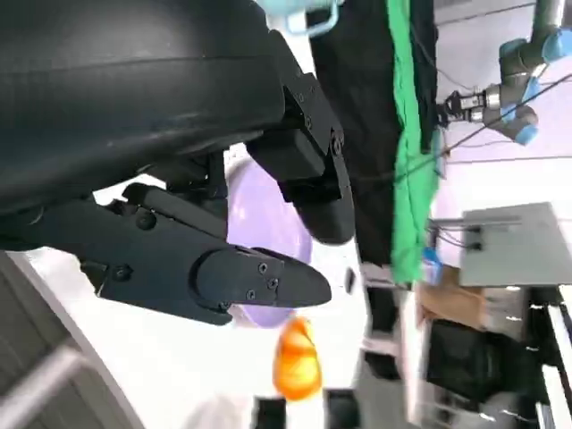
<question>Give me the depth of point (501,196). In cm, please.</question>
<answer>The distance between the camera and point (501,196) comes out to 201cm.</answer>
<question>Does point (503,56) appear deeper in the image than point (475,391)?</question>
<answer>no</answer>
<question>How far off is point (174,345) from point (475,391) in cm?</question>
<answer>A string stretched from point (475,391) to point (174,345) would measure 219cm.</answer>
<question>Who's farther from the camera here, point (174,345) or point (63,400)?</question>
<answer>Of point (174,345) and point (63,400), the one with the larger depth is point (63,400).</answer>
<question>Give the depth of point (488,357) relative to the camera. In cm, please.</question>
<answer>The distance between the camera and point (488,357) comes out to 194cm.</answer>
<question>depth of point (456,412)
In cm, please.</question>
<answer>Point (456,412) appears at a camera distance of 541cm.</answer>
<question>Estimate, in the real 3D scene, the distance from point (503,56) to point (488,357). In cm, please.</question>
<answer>The distance separating point (503,56) and point (488,357) is roughly 162cm.</answer>
